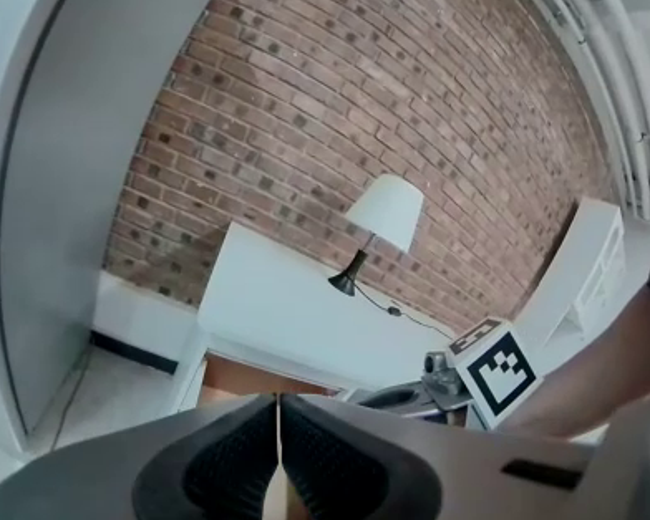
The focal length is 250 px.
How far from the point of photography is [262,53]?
0.670 metres

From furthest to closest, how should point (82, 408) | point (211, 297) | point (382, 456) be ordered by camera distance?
point (82, 408) > point (211, 297) > point (382, 456)

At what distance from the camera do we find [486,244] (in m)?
1.229

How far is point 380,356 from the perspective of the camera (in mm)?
514

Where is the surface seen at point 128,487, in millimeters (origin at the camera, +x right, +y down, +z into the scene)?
(-40, 51, 32)

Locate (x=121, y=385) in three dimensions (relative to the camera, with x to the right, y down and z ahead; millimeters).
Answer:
(-780, 501, 716)

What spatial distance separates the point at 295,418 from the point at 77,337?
3.387ft

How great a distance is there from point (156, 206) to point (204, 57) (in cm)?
52.7

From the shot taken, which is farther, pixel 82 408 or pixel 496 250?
pixel 496 250

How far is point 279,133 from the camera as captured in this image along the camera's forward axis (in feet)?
2.559

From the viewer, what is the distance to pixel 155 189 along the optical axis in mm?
713

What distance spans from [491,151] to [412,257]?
62.4cm

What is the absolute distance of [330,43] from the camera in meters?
0.718

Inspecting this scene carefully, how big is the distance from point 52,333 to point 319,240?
93.6 cm

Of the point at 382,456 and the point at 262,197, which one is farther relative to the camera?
the point at 262,197

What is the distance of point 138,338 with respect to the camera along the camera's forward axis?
82.9cm

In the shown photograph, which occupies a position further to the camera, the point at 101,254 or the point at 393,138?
the point at 393,138

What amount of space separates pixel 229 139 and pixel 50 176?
1.809ft

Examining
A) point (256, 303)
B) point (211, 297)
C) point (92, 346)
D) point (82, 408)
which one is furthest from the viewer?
point (92, 346)

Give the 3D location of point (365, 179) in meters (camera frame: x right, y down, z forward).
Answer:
(0.155, -0.297, 0.927)

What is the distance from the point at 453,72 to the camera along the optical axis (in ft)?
2.858

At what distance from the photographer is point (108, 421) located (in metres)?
0.566

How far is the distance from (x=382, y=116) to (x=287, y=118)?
13.53 inches
